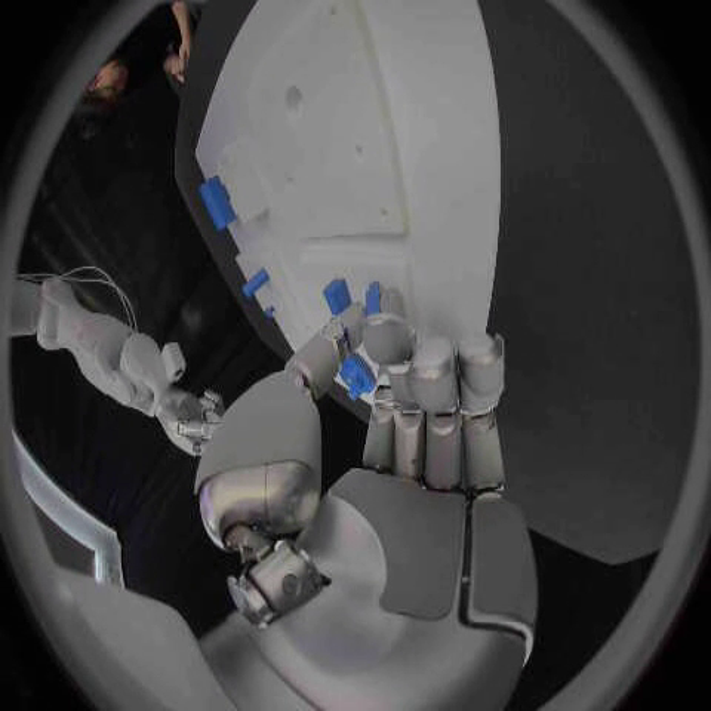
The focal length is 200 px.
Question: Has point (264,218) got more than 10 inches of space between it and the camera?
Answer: no

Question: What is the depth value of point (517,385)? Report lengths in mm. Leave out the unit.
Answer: 126

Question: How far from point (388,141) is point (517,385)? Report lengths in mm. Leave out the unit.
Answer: 154

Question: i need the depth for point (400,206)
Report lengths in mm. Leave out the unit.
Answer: 94

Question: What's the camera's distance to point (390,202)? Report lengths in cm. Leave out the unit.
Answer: 9.5

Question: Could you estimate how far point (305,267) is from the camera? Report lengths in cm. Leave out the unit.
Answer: 18.6

